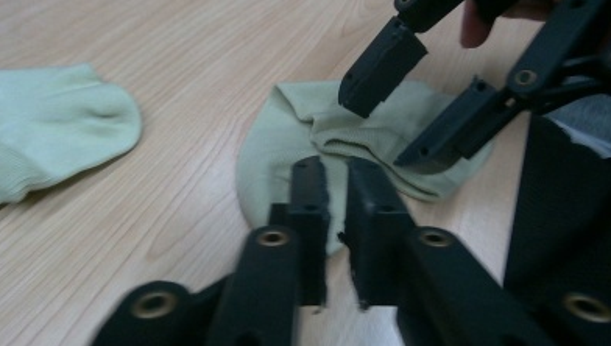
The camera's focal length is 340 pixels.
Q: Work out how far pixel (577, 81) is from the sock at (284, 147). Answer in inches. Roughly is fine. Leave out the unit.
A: 4
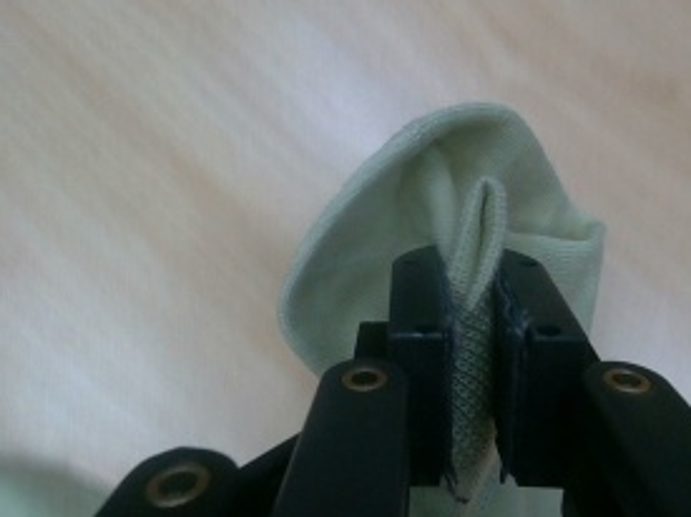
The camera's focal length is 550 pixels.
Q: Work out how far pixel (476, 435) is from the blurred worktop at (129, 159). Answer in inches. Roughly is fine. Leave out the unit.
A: 6
